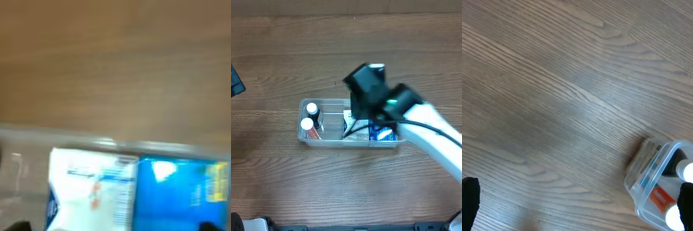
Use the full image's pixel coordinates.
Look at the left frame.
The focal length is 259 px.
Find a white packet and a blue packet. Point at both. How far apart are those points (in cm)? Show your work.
White packet: at (89, 207), depth ~ 22.8 cm
Blue packet: at (177, 207), depth ~ 22.6 cm
Offset in the image plane ~ 7.8 cm
Depth offset = 22.8 - 22.6 = 0.2 cm
Straight-line distance = sqrt(offset in the image plane**2 + depth offset**2) = sqrt(7.8**2 + 0.2**2) = 7.8 cm
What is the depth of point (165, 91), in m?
0.272
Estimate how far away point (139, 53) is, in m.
0.276
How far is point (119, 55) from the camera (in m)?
0.278
